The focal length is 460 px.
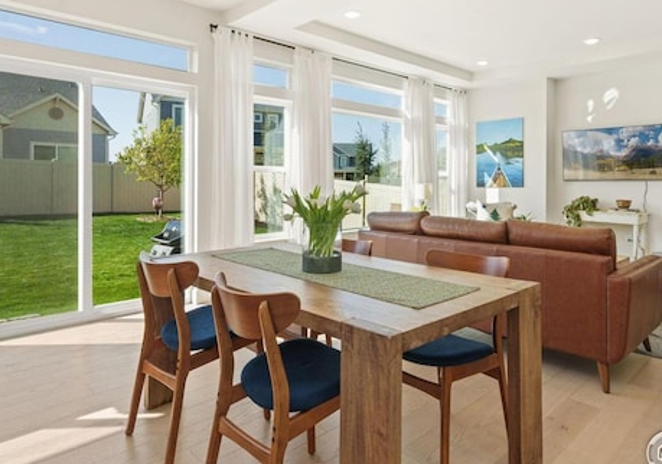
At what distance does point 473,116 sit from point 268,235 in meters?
4.19

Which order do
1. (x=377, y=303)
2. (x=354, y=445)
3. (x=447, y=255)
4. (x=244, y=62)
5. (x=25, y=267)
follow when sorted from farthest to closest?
(x=244, y=62), (x=25, y=267), (x=447, y=255), (x=377, y=303), (x=354, y=445)

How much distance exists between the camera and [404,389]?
261 cm

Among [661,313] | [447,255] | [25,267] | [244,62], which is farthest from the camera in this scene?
[244,62]

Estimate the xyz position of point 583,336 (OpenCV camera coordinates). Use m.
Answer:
(1.43, 0.59, 2.56)

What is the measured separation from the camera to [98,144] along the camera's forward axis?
3.90 metres

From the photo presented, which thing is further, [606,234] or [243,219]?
[243,219]

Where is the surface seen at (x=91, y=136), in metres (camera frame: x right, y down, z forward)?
(-1.95, -0.80, 3.85)

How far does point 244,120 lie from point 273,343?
11.2 feet

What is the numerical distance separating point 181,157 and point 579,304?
11.5ft

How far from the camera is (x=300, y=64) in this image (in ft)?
16.0

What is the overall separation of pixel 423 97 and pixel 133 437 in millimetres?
5507

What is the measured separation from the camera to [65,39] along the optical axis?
11.8 ft

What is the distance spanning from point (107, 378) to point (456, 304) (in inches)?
87.7

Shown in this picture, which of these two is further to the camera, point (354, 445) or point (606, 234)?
point (606, 234)

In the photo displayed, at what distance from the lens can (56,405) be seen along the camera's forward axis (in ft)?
8.32

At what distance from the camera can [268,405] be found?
153 centimetres

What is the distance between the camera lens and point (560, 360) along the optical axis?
9.65 ft

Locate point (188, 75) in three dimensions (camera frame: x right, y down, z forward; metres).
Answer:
(-1.30, -1.44, 4.18)

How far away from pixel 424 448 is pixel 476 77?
597 centimetres

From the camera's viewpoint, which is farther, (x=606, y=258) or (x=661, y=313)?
(x=661, y=313)

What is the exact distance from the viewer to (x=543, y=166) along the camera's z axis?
640 centimetres

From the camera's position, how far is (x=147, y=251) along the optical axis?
4463 millimetres
